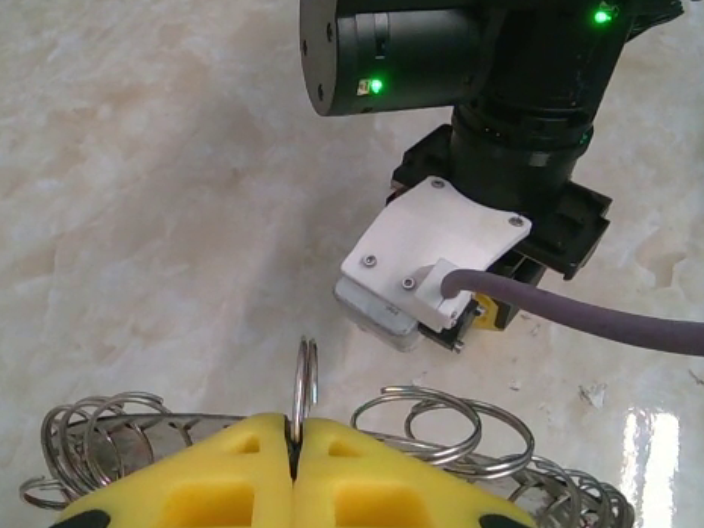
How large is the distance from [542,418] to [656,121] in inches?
10.19

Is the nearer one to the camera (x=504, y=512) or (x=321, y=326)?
(x=504, y=512)

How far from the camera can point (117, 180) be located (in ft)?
1.370

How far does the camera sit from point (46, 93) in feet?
1.523

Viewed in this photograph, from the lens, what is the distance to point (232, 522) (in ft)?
0.245

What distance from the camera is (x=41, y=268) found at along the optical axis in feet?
1.236

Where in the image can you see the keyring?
(303, 378)

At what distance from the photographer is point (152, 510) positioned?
0.213ft

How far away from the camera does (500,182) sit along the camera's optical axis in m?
0.263

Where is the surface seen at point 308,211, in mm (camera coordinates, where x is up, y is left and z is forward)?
(37, 31, 409)

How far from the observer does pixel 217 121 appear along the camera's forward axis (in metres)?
0.451

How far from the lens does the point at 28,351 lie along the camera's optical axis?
13.63 inches

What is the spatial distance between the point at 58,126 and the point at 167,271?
17.2 centimetres

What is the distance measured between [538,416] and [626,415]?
0.048 metres

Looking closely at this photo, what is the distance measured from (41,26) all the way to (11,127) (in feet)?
0.427

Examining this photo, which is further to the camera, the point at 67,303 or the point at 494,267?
the point at 67,303

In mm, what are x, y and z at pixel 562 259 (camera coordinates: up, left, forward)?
(2, -90, 266)

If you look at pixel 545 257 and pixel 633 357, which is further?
pixel 633 357
